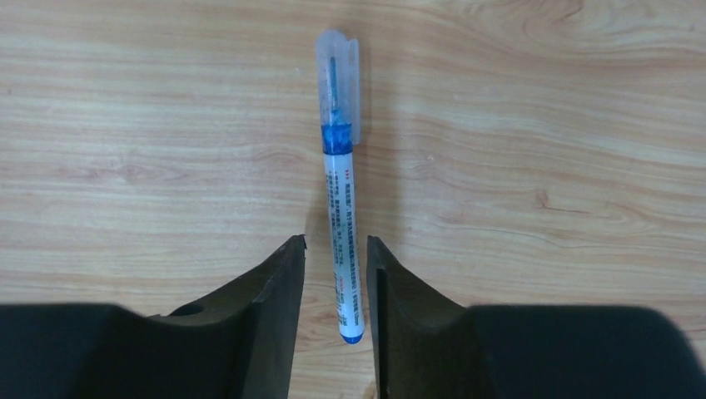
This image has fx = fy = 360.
Compared with the fingertips, the white pen barrel at (339, 162) sits off to the side by 0.2 cm right.
The camera depth at the white pen barrel at (339, 162) is 13.5 cm.
